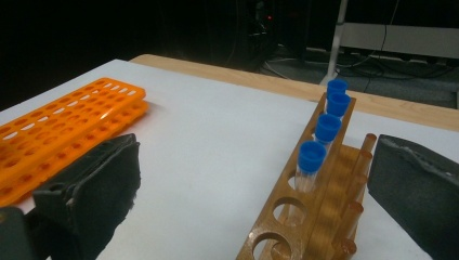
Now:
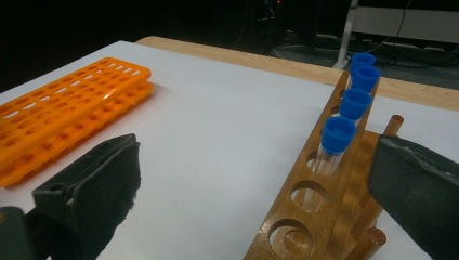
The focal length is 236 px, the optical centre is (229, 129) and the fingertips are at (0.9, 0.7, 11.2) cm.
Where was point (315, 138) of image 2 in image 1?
[295, 157]
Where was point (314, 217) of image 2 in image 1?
[293, 230]
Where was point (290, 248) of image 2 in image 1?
out of view
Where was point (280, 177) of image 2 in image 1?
[267, 191]
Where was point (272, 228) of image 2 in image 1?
[256, 241]
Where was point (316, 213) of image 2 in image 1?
[295, 227]
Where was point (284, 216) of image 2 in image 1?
[266, 230]
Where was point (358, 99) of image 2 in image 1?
[330, 123]
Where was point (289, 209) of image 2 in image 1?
[271, 224]
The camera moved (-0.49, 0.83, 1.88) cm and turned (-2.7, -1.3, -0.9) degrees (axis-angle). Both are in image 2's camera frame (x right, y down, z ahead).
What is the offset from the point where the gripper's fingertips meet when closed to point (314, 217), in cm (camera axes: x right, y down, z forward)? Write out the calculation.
Match in image 1: (293, 230)
Lens distortion: small
With the camera's turn undone = (293, 230) rotated by (2.7, 1.3, 0.9) degrees = (296, 219)
Shift in x = 296 - 314 = -18 px
Pixels from centre = 296 - 229 = 67 px
Depth = (focal length * move right - pixels from centre * move ahead) / shift = (236 * (-0.49) - 67 * 1.88) / (-18) = (-115.64 - 125.96) / (-18) = -241.6 / (-18) = 13.4 cm
Right of the camera = (x - centre x) * depth / focal length = (314 - 229) * 13.4 / 236 = 4.8 cm
Down from the camera = (y - centre y) * depth / focal length = (217 - 129) * 13.4 / 236 = 5.0 cm
Offset = (right, down, depth) - fingertips = (4.8, 5.0, 13.4) - (0.9, 0.7, 11.2) = (3.9, 4.3, 2.2) cm
Would the fingertips close on that exact spot? no
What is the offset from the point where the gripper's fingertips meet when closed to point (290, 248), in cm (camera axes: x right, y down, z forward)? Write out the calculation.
Match in image 1: out of view, so can't triangulate
Depth: about 18.7 cm
Right of the camera = (x - centre x) * depth / focal length = (290 - 229) * 18.7 / 236 = 4.8 cm
Down from the camera = (y - centre y) * depth / focal length = (248 - 129) * 18.7 / 236 = 9.4 cm
Offset = (right, down, depth) - fingertips = (4.8, 9.4, 18.7) - (0.9, 0.7, 11.2) = (3.9, 8.7, 7.5) cm
Would the fingertips close on that exact spot? no
